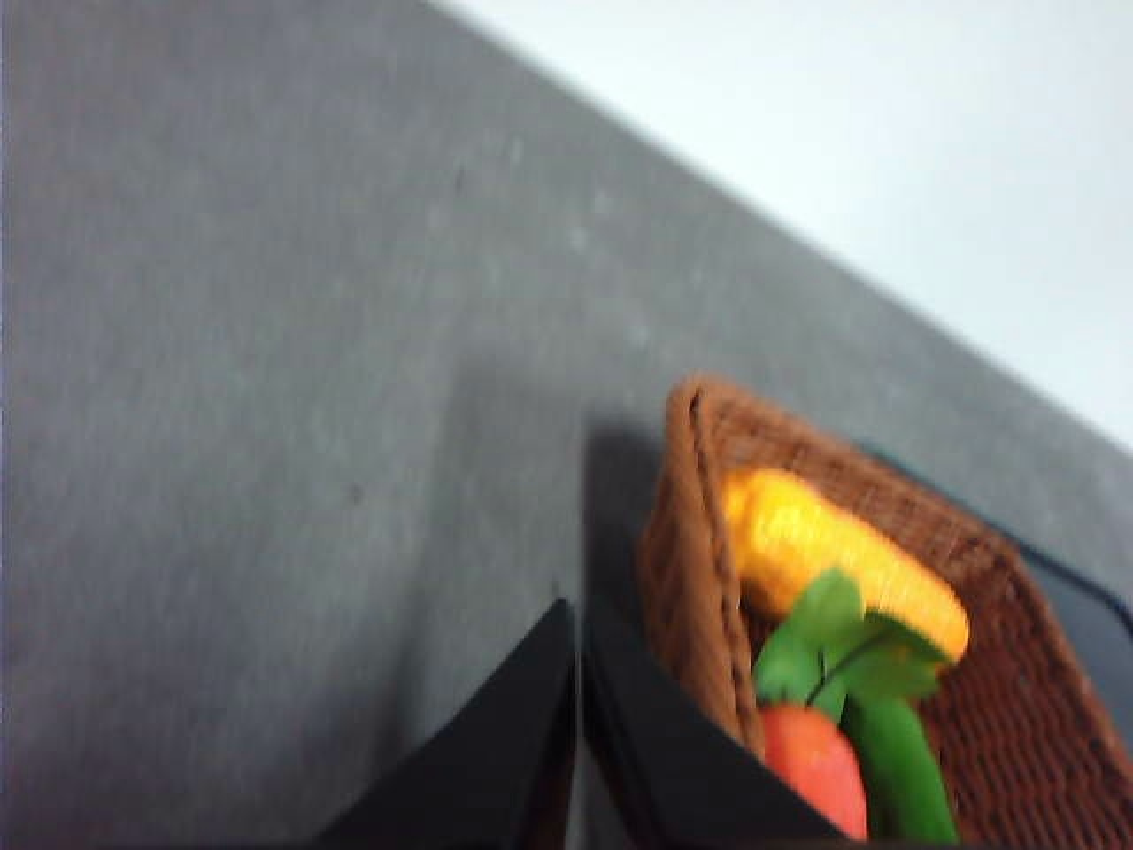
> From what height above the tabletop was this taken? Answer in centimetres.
19.5
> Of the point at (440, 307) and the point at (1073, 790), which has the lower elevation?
point at (440, 307)
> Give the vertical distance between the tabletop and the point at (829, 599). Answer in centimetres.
6.9
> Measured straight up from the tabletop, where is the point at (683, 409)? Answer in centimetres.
6.5
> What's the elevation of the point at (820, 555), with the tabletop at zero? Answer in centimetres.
5.6
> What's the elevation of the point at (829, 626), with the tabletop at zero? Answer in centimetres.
6.4
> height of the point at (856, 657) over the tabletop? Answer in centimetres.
6.1
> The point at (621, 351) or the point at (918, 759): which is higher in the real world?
point at (918, 759)
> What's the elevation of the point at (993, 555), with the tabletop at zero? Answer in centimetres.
6.1
